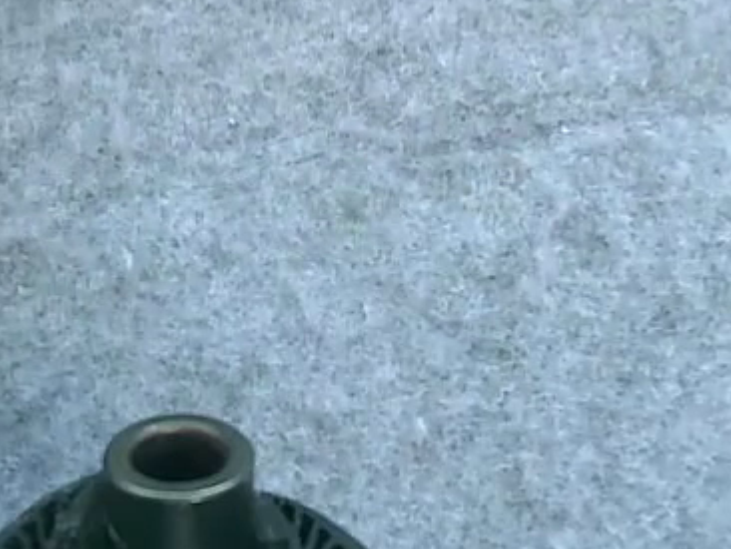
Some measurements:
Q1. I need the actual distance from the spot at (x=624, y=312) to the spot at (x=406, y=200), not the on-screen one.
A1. 0.047 m

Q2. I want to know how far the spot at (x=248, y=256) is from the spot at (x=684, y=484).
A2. 0.091 m

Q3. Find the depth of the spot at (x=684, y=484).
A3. 0.167 m

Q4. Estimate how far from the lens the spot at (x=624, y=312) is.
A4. 0.176 m

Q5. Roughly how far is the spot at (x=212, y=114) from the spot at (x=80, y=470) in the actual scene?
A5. 0.076 m

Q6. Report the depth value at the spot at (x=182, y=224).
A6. 0.179 m

